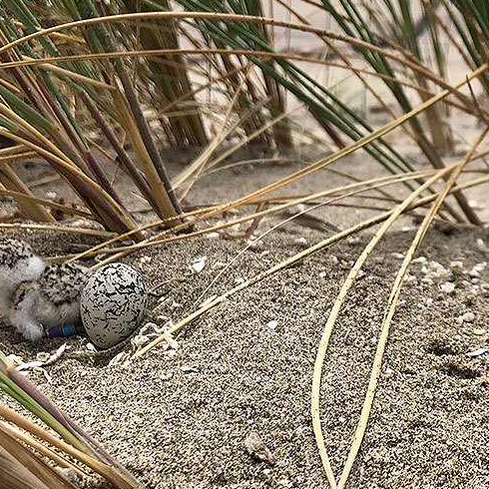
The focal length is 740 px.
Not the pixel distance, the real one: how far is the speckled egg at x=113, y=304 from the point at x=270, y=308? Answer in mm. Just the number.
51
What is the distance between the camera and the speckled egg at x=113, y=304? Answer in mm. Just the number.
241
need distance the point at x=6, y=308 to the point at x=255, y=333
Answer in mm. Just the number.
90
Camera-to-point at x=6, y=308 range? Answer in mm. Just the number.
256
